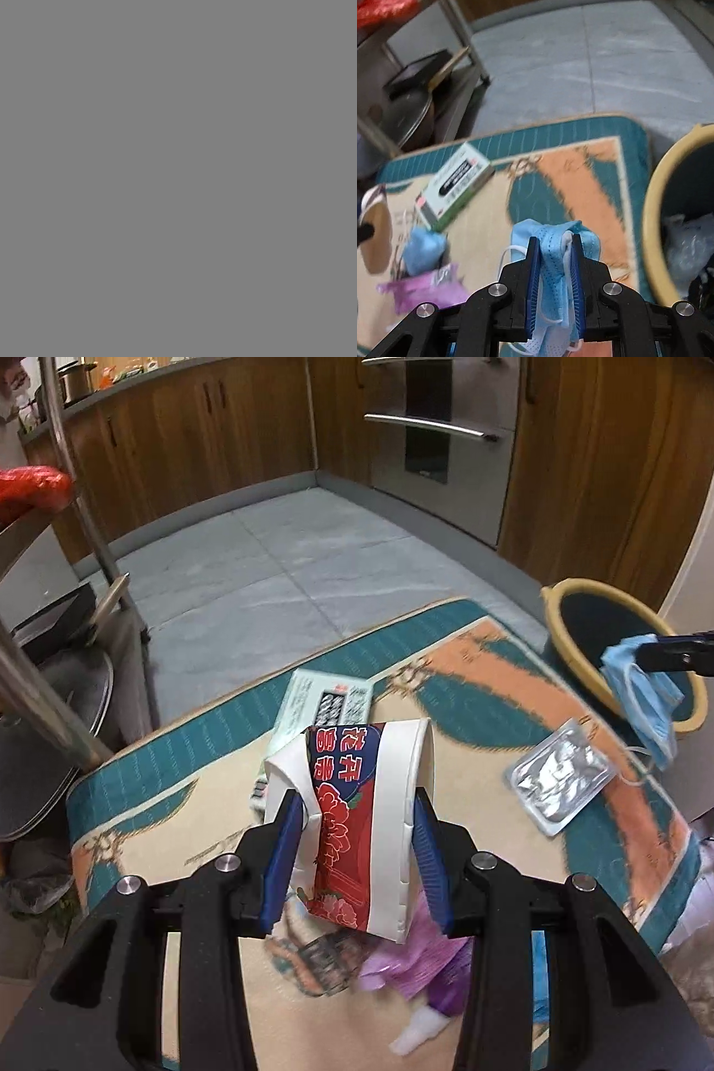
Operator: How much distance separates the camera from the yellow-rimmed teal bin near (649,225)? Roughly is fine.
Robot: About 193 millimeters
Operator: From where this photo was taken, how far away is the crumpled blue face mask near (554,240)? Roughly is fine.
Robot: About 124 millimeters
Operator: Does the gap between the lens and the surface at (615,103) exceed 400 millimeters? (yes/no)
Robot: Yes
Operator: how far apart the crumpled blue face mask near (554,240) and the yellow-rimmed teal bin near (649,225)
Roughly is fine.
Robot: About 114 millimeters
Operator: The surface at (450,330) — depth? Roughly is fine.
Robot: About 64 millimeters
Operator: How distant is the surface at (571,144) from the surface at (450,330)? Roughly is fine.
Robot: About 271 millimeters
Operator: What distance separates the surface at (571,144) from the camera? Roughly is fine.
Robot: About 306 millimeters
